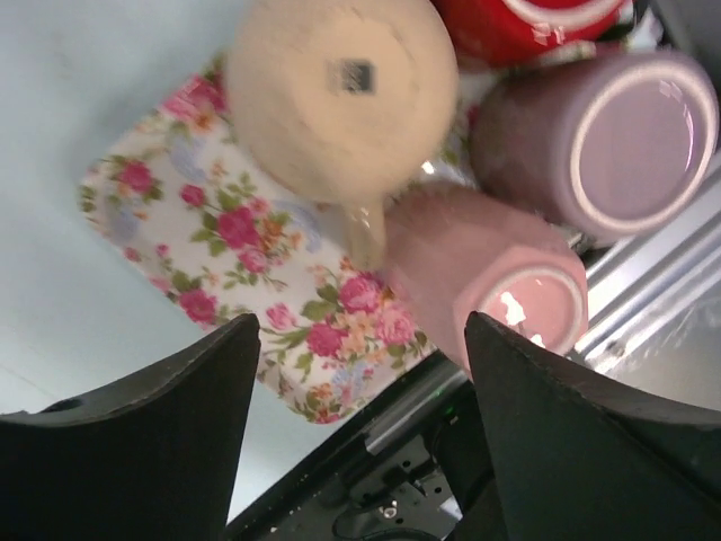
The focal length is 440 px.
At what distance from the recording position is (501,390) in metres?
0.112

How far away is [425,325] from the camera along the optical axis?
0.659ft

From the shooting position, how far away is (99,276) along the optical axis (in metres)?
0.257

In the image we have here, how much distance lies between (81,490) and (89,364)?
0.830 feet

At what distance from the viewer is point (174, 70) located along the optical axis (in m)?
0.228

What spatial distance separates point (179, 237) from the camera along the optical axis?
254 mm

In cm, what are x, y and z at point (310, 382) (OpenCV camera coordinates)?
(-3.8, 7.5, 30.1)

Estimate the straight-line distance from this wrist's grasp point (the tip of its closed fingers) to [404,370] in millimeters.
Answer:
154

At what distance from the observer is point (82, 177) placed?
0.238 metres

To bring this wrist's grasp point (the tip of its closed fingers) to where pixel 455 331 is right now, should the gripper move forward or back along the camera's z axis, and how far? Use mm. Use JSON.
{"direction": "forward", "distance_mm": 27}

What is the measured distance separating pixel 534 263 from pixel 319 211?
13.5 cm

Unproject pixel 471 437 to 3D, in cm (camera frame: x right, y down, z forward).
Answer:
(7.1, 11.1, 29.6)

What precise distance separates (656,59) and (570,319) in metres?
0.112

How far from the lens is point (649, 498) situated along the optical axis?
2.29 inches

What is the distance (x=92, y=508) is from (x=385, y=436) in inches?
11.20

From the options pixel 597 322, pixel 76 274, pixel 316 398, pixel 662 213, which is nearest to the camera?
pixel 662 213

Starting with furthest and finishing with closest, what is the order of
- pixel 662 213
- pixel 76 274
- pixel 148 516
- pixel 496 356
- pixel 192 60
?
pixel 76 274
pixel 192 60
pixel 662 213
pixel 496 356
pixel 148 516

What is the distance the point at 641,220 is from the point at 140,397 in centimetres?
21.3

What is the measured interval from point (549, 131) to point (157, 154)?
199 millimetres

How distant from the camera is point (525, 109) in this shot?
0.212 m

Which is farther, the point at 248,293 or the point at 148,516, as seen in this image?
the point at 248,293

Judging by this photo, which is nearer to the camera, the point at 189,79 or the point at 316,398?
the point at 189,79

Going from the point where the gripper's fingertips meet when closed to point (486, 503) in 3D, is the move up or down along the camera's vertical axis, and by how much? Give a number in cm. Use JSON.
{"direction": "down", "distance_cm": 10.5}

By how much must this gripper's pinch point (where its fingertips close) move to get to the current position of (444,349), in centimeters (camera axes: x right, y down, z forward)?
(3.6, 1.7, 4.6)

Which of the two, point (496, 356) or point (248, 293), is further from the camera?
point (248, 293)

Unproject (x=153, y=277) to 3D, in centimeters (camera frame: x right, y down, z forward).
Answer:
(-11.9, 0.3, 24.7)

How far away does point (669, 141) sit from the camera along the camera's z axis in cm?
19.2
